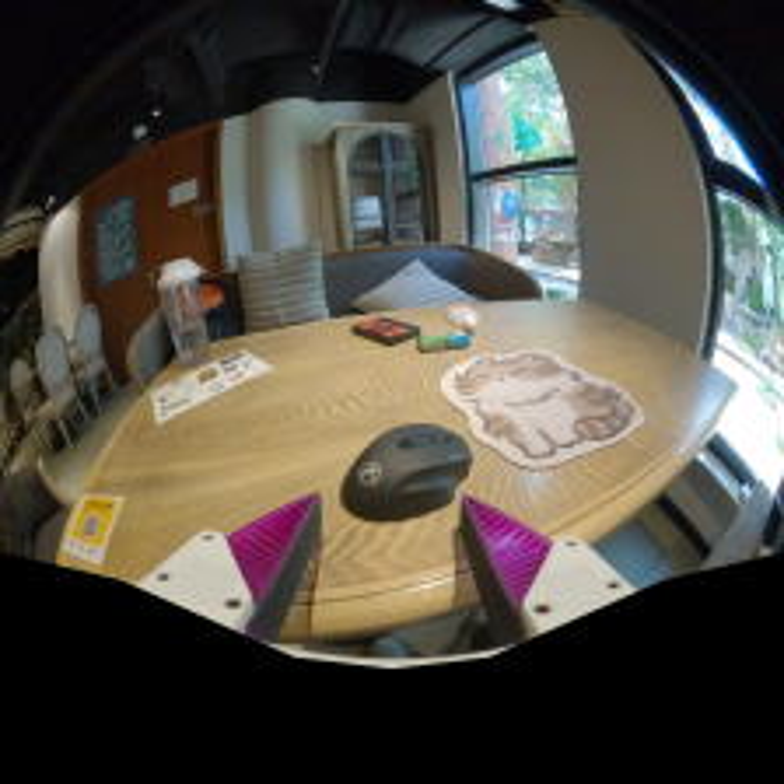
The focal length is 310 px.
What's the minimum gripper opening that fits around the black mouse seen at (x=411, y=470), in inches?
3.8 in.
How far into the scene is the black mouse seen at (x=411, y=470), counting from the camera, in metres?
0.222 m.
